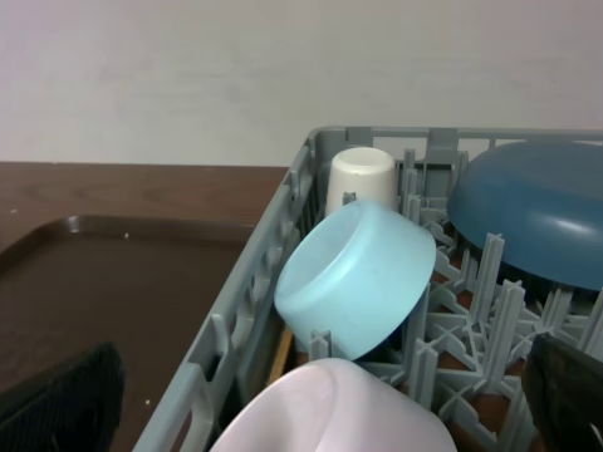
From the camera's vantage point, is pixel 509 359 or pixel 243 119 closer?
pixel 509 359

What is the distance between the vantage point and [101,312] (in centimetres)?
36.9

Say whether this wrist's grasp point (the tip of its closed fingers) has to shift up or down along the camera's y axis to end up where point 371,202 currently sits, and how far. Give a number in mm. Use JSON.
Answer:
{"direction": "up", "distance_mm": 50}

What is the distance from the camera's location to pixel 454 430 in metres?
0.242

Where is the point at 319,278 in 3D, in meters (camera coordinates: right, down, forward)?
(0.011, 0.030, 0.234)

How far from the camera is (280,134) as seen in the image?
23.85 inches

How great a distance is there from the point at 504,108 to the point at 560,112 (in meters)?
0.072

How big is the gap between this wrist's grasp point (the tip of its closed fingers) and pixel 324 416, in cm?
7.4

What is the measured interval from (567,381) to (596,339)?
21.2cm

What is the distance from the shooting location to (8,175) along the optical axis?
672 millimetres

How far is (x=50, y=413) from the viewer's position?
74 millimetres

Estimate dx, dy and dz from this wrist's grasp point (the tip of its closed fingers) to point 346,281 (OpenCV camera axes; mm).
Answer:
(22, -3, 131)

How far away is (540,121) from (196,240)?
0.467 meters

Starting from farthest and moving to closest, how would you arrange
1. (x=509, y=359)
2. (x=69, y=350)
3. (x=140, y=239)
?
(x=140, y=239) → (x=69, y=350) → (x=509, y=359)

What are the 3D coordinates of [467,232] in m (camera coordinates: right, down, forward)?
(0.132, 0.005, 0.318)

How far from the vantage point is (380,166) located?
1.139 ft

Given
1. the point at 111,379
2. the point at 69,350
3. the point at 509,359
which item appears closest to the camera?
the point at 111,379

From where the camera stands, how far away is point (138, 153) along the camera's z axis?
2.206 ft

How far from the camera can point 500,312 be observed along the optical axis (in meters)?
0.242

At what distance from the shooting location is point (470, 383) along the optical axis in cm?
26.4

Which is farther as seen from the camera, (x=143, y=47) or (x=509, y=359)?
(x=143, y=47)

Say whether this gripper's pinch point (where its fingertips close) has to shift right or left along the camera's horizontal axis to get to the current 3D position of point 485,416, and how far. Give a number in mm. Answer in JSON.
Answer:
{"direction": "right", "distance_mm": 113}

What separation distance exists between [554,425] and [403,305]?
0.151m

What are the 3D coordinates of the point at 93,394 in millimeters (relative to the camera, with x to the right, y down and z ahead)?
(-43, 35, 86)

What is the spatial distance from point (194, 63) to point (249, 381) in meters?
0.481

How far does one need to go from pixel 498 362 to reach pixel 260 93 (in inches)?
18.27

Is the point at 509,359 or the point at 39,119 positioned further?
the point at 39,119
